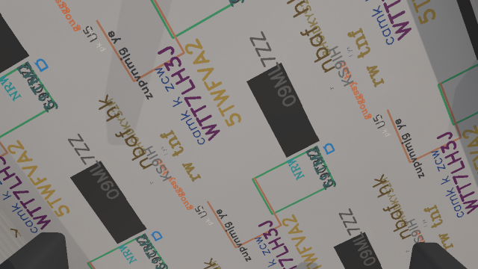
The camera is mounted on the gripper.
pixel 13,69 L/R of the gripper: Left
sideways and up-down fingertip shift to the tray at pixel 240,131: 0mm to the right, 34mm up
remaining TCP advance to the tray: 27mm
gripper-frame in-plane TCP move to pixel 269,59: 11mm to the right, 59mm up
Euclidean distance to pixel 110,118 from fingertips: 65mm
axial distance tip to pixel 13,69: 25mm
